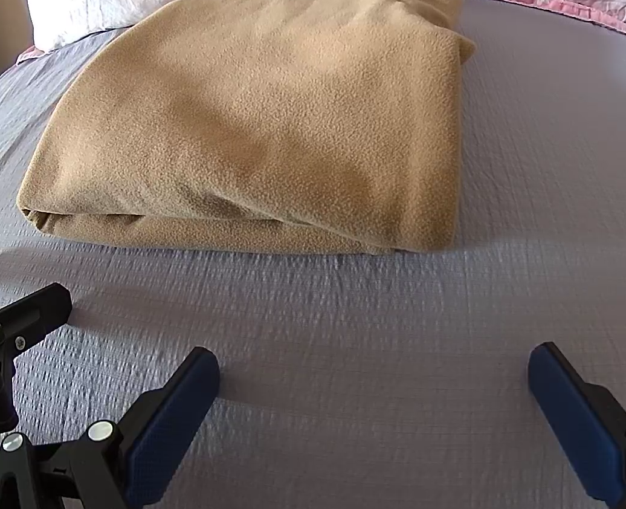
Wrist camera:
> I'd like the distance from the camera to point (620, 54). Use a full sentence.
Looking through the camera, point (620, 54) is about 211 mm away.
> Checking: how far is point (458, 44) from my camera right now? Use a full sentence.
Point (458, 44) sits 111 mm from the camera.
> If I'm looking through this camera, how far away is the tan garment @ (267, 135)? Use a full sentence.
The estimated depth of the tan garment @ (267, 135) from the camera is 121 mm.
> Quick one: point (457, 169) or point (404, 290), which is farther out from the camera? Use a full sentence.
Ranking point (404, 290) and point (457, 169) by depth, the farther comes out as point (404, 290).
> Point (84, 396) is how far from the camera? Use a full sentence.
The range from the camera to point (84, 396) is 122 mm.
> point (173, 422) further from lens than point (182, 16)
No.
